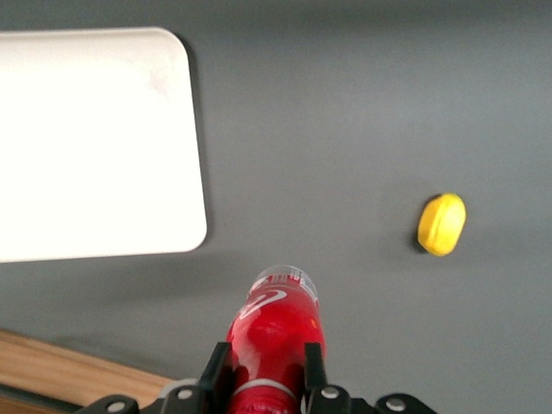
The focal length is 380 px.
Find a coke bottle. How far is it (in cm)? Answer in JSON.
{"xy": [273, 342], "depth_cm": 15.6}
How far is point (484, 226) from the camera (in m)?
0.519
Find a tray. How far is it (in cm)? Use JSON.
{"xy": [77, 146], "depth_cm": 45.1}
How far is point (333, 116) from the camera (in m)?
0.461
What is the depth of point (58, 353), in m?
0.526
